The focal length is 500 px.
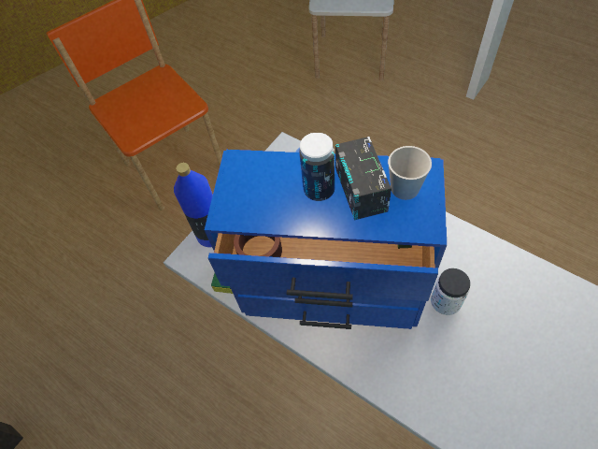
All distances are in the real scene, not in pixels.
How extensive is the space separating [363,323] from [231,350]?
41.12 inches

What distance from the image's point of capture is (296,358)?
210.0 cm

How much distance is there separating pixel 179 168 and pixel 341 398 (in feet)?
4.109

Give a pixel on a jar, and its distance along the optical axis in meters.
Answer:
(317,166), 0.872 meters

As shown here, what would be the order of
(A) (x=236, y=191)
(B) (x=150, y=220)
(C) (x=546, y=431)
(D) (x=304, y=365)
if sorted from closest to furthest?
(A) (x=236, y=191) → (C) (x=546, y=431) → (D) (x=304, y=365) → (B) (x=150, y=220)

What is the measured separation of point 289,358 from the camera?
2.102 m

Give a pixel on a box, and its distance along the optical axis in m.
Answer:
[363,178], 0.896 m

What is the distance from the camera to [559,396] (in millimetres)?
1147

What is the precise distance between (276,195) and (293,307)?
342 millimetres

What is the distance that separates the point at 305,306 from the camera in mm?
1193

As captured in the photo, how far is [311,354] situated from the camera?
4.064 ft

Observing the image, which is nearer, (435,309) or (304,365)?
(435,309)

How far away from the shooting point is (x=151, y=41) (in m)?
2.311

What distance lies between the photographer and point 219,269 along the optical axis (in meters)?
0.973

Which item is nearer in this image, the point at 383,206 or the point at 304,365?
the point at 383,206

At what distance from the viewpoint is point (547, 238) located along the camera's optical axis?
91.03 inches

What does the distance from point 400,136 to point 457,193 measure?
1.503ft

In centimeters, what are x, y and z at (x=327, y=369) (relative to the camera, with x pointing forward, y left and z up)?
(121.7, -7.0, -35.5)

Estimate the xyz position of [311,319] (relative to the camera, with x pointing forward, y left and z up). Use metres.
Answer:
(1.263, -0.032, -0.241)

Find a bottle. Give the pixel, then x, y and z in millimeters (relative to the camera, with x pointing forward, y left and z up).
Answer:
(193, 200), at (1227, 259, 59)
